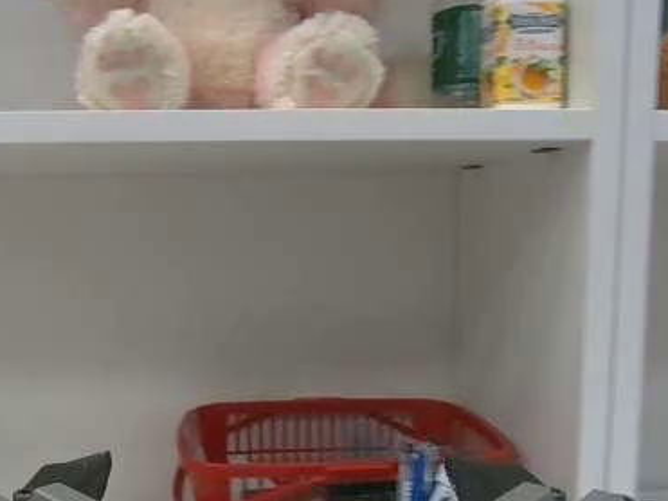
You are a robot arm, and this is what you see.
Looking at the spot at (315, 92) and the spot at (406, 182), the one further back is the spot at (406, 182).
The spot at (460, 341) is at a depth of 66 cm.
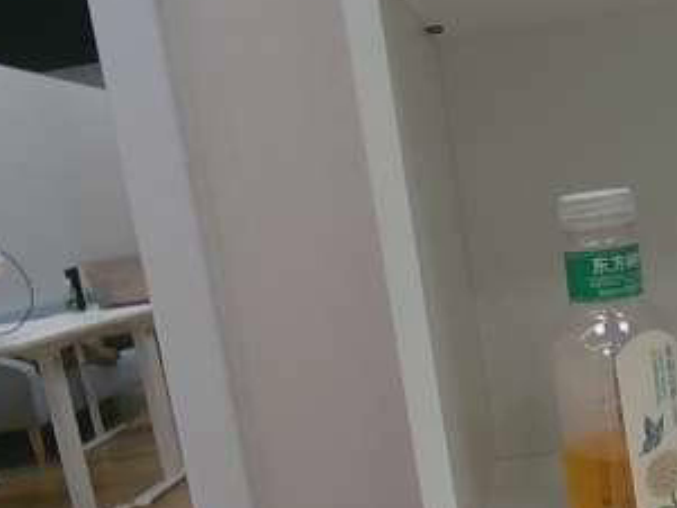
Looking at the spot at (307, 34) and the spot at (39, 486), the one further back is the spot at (39, 486).
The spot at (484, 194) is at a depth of 69 cm.
